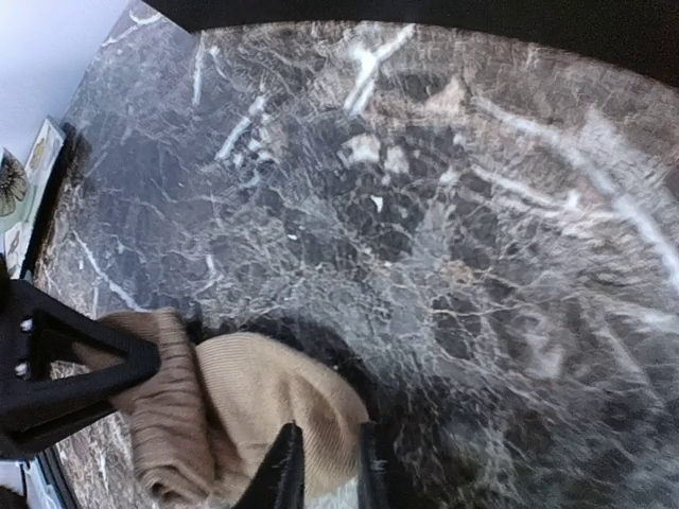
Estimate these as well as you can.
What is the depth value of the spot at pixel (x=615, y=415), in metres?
0.071 metres
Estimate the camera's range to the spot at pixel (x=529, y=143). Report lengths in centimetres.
9.7 centimetres
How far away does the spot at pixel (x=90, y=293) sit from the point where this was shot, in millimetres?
222 millimetres
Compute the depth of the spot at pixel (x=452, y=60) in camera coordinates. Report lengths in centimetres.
11.5 centimetres
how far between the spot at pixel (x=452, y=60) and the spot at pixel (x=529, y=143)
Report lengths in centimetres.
4.4 centimetres
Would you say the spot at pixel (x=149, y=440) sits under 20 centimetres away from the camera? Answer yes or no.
yes
